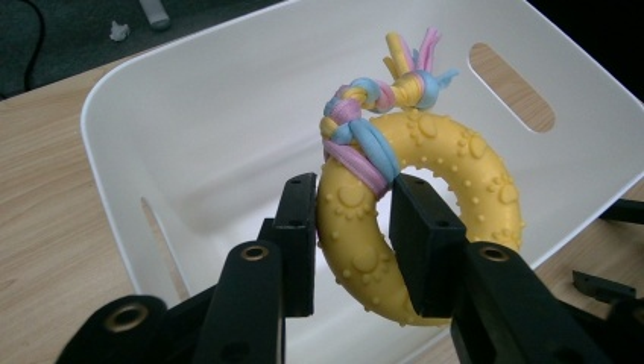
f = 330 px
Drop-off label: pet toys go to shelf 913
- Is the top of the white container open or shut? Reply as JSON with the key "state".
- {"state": "open"}
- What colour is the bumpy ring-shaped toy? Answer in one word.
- Yellow
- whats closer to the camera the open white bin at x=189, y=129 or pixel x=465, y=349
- Pixel x=465, y=349.
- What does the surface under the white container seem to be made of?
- It seems to be made of light wood or a wood-look laminate.
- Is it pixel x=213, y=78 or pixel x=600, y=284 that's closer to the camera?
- Pixel x=213, y=78.
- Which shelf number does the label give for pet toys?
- Shelf 913
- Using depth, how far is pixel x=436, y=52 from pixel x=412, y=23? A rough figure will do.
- 4 cm.
